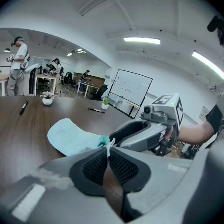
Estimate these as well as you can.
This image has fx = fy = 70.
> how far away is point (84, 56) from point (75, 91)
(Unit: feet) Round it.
10
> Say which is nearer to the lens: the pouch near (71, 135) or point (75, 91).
pouch near (71, 135)
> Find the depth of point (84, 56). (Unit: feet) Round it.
13
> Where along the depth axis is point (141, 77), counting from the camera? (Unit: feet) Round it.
6
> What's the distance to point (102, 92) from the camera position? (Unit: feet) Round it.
11
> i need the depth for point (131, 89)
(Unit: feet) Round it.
6
